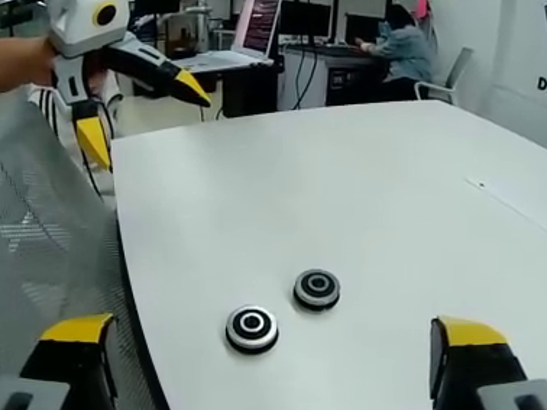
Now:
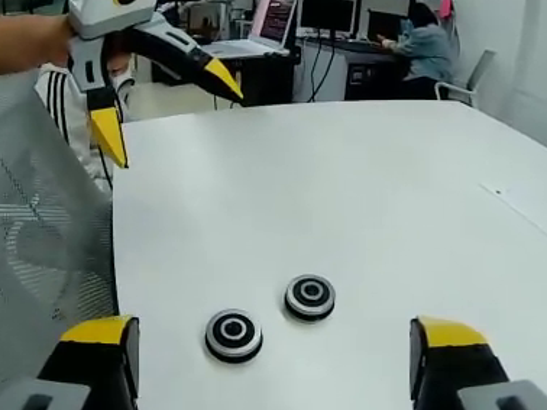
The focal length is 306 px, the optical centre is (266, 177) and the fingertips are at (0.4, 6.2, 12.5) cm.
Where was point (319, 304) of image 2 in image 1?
[325, 295]
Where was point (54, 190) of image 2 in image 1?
[63, 208]
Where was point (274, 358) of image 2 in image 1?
[289, 348]
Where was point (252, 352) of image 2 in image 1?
[270, 343]
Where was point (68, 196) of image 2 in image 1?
[77, 213]
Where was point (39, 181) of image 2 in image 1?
[48, 200]
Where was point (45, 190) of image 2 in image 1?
[55, 208]
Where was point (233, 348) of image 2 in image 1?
[253, 340]
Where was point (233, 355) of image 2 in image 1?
[253, 347]
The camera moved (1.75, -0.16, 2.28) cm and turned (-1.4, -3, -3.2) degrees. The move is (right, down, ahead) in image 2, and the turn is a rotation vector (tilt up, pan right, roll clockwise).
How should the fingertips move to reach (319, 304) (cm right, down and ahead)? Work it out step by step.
Match in image 1: (325, 295)
Lens distortion: small
With the camera's turn undone = (325, 295) rotated by (1.4, 3, 3.2) degrees = (335, 291)
Parallax in x = 335 - 319 = 16 px
Pixels from centre = 335 - 266 = 69 px
Depth = (focal length × move right - pixels from centre × move ahead) / parallax = (306 × 1.75 - 69 × 2.28) / 16 = (535.5 - 157.32) / 16 = 378.18 / 16 = 23.6 cm
Right of the camera ≈ 4.4 cm
Down from the camera ≈ 10.7 cm
From the fingertips = (right, down, depth) - fingertips = (4.4, 10.7, 23.6) - (0.4, 6.2, 12.5) = (4.0, 4.5, 11.1) cm
Between the fingers? no
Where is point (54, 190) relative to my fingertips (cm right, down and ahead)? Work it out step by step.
Match in image 1: (63, 208)
Lens distortion: too large to triangulate
Estimated depth ≈ 25.7 cm
Right of the camera ≈ -21.6 cm
Down from the camera ≈ 1.4 cm
From the fingertips = (right, down, depth) - fingertips = (-21.6, 1.4, 25.7) - (0.4, 6.2, 12.5) = (-22.0, -4.8, 13.2) cm
Between the fingers? no
